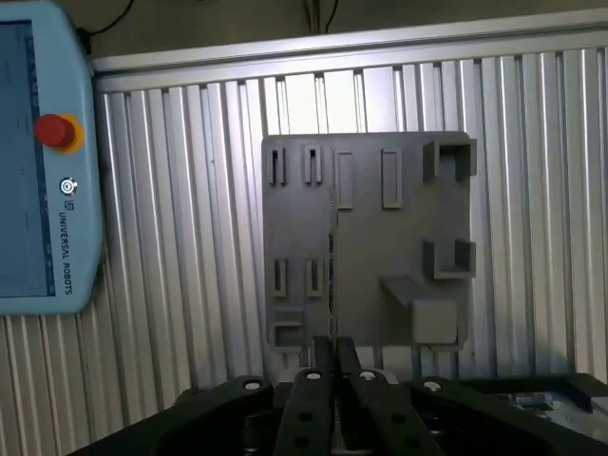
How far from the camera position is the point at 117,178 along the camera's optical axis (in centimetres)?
39.0

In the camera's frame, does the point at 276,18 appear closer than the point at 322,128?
No

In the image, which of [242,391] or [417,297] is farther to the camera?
[417,297]

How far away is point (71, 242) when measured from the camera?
14.00 inches

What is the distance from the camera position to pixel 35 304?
362 mm

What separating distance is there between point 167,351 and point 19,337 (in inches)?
6.54

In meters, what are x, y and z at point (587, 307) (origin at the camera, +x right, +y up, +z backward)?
(0.293, -0.077, -0.381)

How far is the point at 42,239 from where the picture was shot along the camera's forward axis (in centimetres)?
35.8

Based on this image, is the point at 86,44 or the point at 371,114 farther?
the point at 86,44

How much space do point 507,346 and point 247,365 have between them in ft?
0.897

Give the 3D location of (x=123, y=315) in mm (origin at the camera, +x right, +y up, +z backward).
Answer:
(-191, -89, -397)

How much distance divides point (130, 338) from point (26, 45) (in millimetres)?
302

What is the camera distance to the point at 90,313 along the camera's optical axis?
1.307ft

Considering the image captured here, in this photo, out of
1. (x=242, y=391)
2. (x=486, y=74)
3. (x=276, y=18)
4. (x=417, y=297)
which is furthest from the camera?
(x=276, y=18)

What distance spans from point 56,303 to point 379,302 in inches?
12.59

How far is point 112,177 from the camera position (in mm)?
390

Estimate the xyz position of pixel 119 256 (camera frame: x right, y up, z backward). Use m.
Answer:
(-0.195, -0.026, -0.394)

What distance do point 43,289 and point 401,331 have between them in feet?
1.179

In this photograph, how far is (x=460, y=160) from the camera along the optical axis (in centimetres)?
35.6

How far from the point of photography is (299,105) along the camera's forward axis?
1.247ft

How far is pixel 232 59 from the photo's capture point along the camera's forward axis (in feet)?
1.255

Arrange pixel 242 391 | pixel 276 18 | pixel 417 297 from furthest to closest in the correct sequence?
1. pixel 276 18
2. pixel 417 297
3. pixel 242 391

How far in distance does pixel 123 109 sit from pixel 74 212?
11.8 cm
